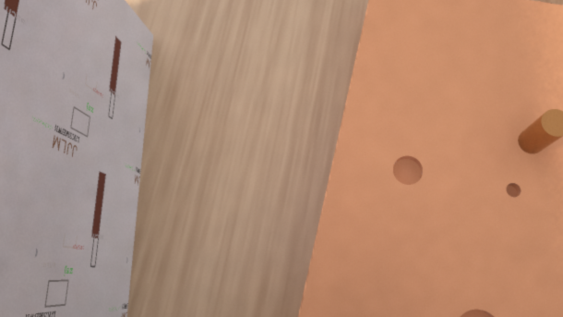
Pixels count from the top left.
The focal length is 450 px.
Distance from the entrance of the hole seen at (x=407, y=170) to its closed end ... 5 mm
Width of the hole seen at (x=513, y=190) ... 5 mm
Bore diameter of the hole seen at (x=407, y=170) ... 11 mm
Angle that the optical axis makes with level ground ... 73 deg
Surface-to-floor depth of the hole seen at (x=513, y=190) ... 4 mm
